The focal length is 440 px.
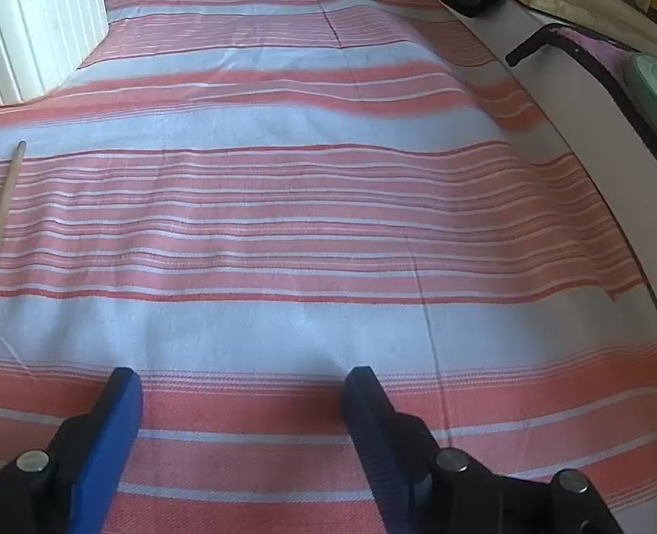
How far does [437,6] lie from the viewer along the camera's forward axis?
0.349 m

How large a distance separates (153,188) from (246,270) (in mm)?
59

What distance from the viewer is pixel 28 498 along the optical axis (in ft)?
0.178

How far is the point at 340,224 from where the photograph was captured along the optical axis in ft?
0.545

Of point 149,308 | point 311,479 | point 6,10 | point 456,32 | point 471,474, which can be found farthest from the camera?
point 456,32

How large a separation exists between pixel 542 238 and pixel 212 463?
0.494 feet

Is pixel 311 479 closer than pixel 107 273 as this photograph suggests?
Yes

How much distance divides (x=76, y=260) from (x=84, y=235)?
0.042 ft

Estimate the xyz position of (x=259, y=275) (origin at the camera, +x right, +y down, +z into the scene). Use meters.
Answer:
(-0.023, 0.003, 0.147)

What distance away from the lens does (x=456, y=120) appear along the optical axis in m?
0.213

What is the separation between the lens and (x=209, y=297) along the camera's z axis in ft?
0.457

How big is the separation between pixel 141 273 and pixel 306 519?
0.098 meters

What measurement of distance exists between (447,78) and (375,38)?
0.069 meters

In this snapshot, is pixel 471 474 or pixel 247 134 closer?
pixel 471 474

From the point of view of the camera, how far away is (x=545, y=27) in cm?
20.3

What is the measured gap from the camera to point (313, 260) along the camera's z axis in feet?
0.505

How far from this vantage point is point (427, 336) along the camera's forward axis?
0.459 ft

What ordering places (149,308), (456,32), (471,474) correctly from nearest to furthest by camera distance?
(471,474)
(149,308)
(456,32)

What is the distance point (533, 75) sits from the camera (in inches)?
9.00

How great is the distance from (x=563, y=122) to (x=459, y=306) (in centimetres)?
14.1

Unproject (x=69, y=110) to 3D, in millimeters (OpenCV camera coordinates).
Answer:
(-141, -89, 200)

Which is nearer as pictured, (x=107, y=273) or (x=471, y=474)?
(x=471, y=474)

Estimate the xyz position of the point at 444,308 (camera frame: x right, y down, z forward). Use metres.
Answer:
(0.040, 0.014, 0.147)
